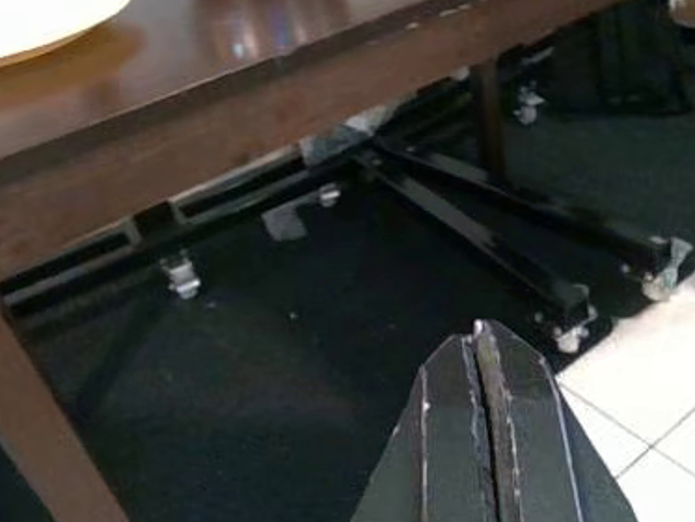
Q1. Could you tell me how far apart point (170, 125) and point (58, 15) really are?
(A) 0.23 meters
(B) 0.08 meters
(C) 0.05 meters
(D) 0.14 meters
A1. (A) 0.23 meters

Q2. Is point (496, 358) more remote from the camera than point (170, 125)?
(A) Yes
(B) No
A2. (B) No

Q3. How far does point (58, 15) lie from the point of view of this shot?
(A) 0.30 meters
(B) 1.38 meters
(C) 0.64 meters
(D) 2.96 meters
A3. (C) 0.64 meters

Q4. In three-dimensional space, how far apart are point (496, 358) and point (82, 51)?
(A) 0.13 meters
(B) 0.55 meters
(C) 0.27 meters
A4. (B) 0.55 meters

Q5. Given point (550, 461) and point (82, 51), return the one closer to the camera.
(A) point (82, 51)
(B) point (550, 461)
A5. (B) point (550, 461)

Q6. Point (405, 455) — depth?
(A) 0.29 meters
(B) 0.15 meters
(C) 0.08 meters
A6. (C) 0.08 meters

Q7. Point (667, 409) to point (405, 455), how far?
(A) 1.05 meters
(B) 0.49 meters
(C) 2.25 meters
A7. (A) 1.05 meters

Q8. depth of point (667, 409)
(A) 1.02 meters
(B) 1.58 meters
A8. (A) 1.02 meters

